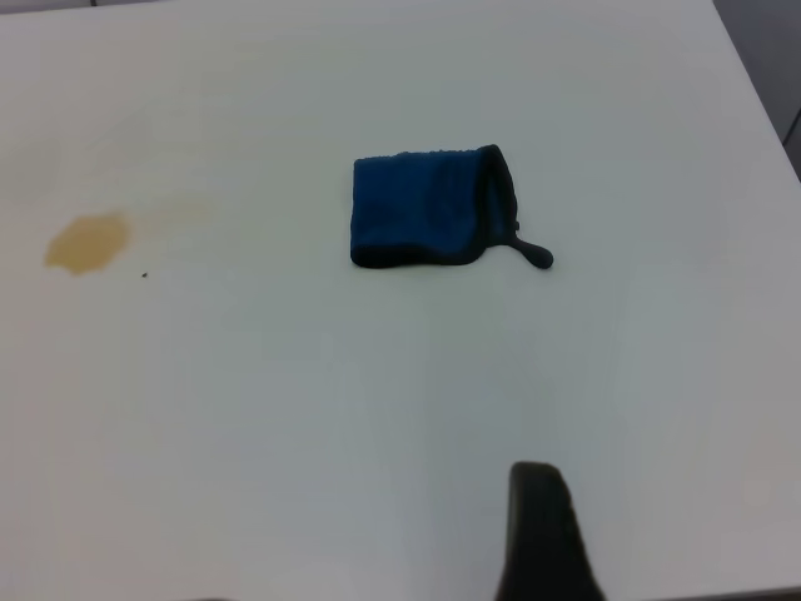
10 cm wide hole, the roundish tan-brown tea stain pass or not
yep
